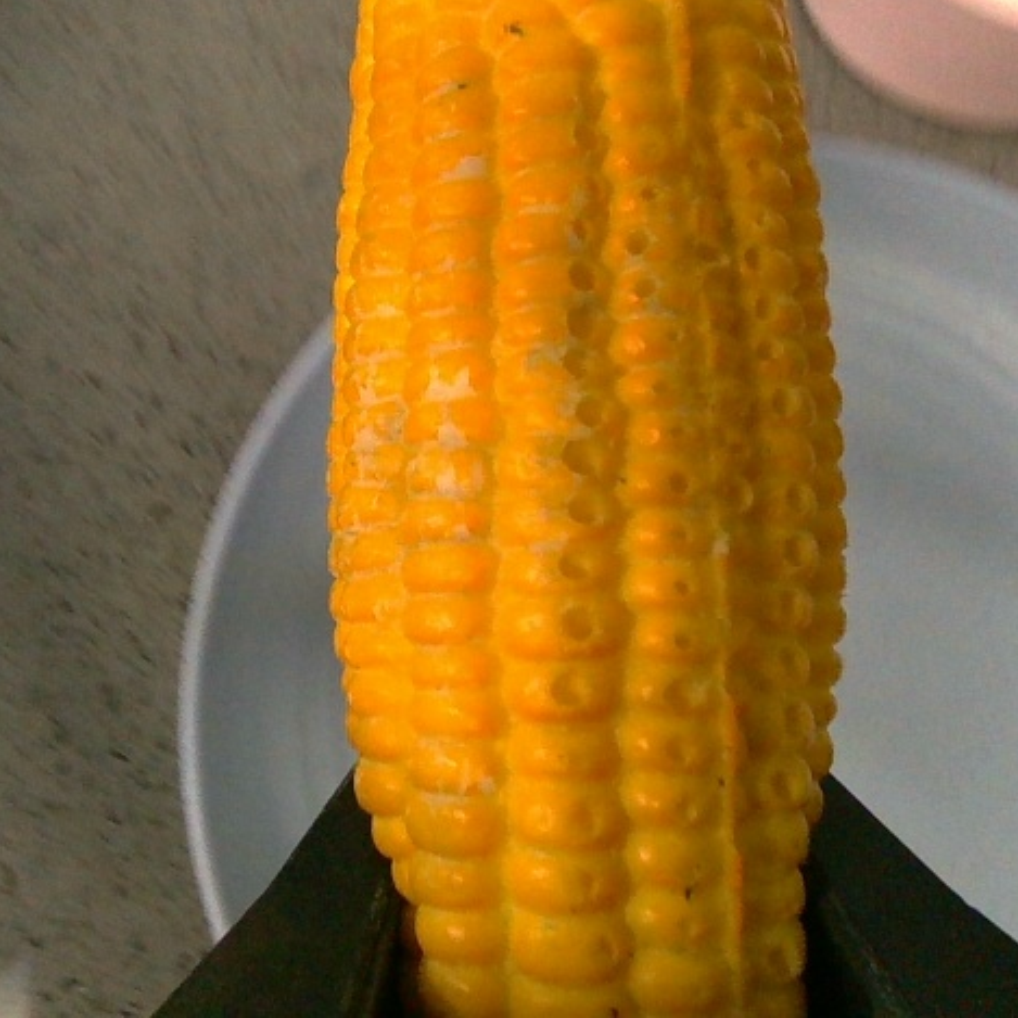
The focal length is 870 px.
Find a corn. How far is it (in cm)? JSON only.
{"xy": [589, 530], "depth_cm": 6.4}
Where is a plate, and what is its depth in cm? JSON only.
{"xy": [1016, 693], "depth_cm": 18.2}
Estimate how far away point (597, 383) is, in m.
0.065
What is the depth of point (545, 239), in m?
0.067
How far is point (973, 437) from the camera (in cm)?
19.4
